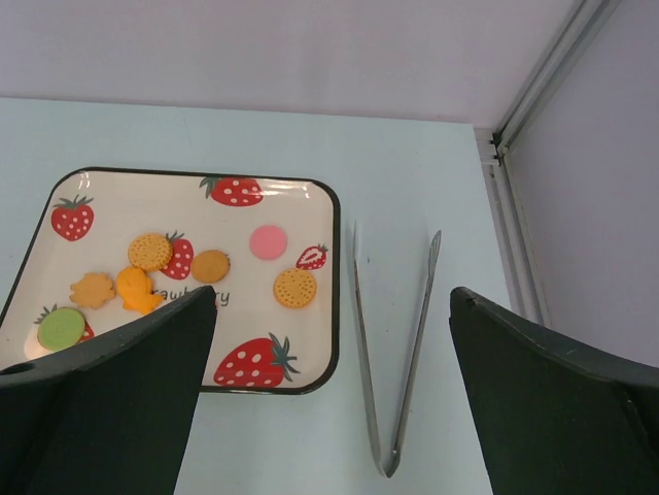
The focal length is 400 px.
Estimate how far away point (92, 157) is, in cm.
53.0
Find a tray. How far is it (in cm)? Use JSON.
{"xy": [134, 203], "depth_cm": 50.1}
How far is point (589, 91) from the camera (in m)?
0.454
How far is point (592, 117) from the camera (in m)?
0.450
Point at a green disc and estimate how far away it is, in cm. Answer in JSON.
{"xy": [63, 327], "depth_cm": 42.0}
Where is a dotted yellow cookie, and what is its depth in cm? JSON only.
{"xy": [296, 284], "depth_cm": 46.1}
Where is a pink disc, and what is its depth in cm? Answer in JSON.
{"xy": [269, 241], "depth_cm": 48.8}
